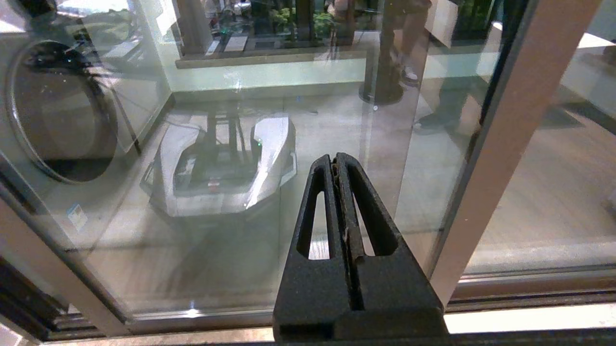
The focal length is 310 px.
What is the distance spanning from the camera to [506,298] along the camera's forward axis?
3.283ft

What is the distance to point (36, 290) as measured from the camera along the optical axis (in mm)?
909

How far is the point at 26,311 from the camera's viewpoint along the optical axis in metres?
0.862

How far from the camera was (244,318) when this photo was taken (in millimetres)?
934

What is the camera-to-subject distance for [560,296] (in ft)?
3.217

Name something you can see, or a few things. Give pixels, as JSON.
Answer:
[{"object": "front-loading washing machine", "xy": [57, 110]}]
